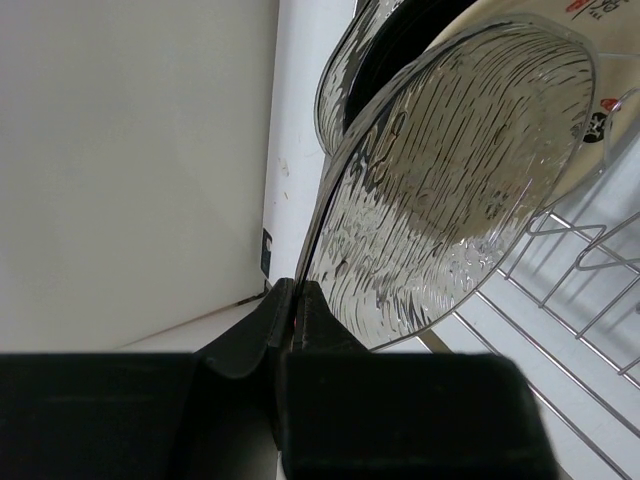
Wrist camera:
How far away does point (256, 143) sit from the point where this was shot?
23.8 in.

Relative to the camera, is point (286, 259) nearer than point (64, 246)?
No.

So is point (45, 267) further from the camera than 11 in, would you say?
Yes.

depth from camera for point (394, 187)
6.1 in.

